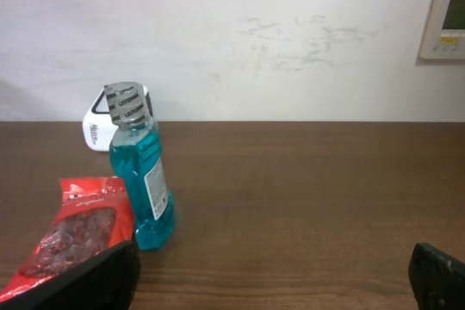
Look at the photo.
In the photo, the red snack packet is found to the left of the gripper.
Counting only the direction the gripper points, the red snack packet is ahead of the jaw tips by 0.161 m.
